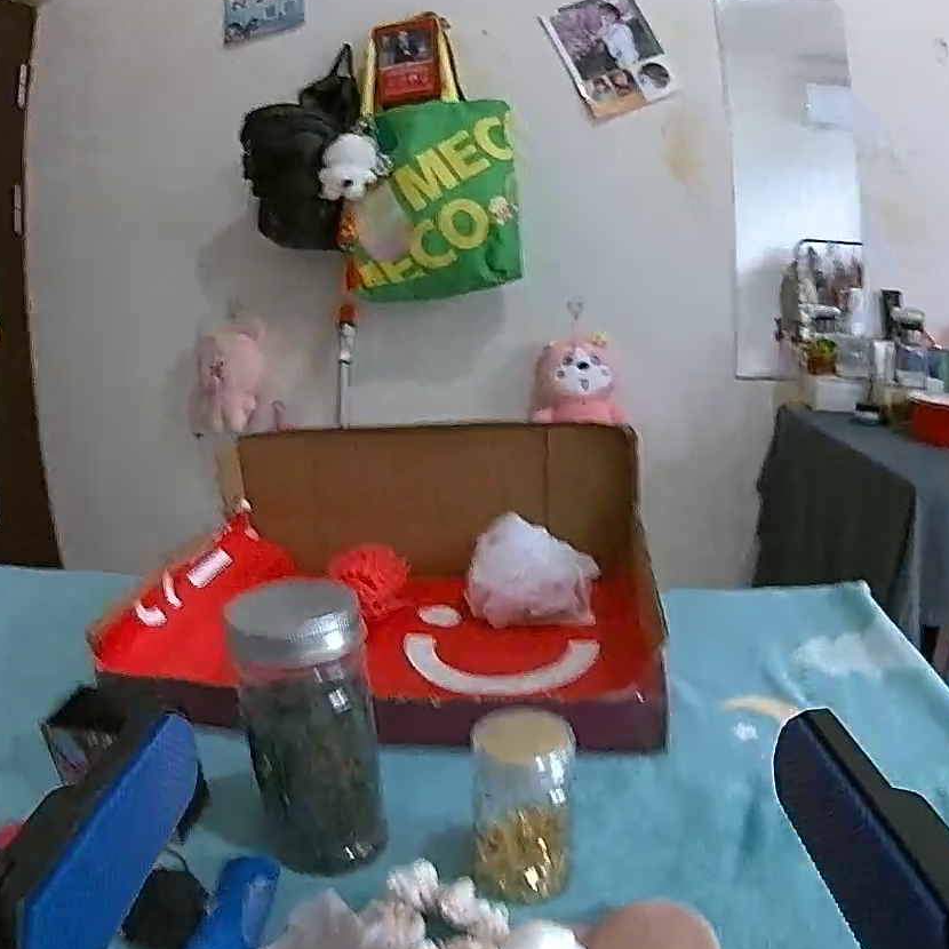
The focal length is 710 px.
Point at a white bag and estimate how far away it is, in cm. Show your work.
Pixel: (528, 573)
Opposite edges: (469, 565), (594, 583)
Size in the image = sqrt((594 - 469)^2 + (583 - 565)^2) = 126 px
True size: about 9.6 cm
Distance from the camera = focal length * true size / size in the image = 710 * 9.6 / 126 = 54.1 cm
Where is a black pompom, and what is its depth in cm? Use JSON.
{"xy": [165, 910], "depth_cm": 23.0}
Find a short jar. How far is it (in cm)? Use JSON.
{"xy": [525, 802], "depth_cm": 25.7}
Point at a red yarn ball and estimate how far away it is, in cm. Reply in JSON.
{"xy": [374, 579], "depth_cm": 53.1}
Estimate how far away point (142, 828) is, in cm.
8.5
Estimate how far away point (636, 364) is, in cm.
141.7
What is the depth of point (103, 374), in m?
1.599
